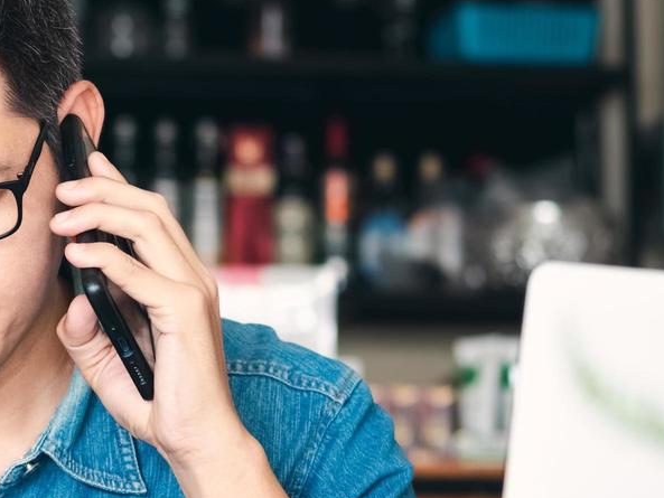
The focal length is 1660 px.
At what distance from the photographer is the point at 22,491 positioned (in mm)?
1117

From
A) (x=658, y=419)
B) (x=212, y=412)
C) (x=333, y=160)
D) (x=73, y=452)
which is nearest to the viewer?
(x=658, y=419)

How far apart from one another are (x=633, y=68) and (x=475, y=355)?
102cm

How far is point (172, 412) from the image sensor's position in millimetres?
938

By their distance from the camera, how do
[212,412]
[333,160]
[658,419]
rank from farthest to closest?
[333,160] > [212,412] > [658,419]

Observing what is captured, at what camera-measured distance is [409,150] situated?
12.3 feet

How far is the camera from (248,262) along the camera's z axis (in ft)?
11.0

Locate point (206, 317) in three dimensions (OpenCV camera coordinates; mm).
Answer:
(-73, 40, 959)

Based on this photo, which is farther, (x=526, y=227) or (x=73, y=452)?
(x=526, y=227)

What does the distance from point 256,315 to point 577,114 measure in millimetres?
1223

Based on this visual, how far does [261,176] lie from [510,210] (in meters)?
0.52

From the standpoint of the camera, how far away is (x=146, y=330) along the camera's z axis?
3.45ft

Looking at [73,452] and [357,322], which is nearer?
[73,452]

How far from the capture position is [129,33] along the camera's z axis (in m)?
3.37

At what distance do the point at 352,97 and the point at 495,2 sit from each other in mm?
382

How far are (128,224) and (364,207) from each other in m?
2.64

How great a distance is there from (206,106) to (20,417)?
98.4 inches

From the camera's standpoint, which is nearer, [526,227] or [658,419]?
[658,419]

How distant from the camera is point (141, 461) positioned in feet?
3.76

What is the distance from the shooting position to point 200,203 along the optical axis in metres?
3.35

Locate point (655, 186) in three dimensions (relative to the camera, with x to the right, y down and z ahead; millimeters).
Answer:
(694, -133, 3684)

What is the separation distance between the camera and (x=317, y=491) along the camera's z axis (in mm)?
1141

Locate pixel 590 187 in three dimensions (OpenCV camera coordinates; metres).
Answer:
(0.57, -0.13, 3.77)
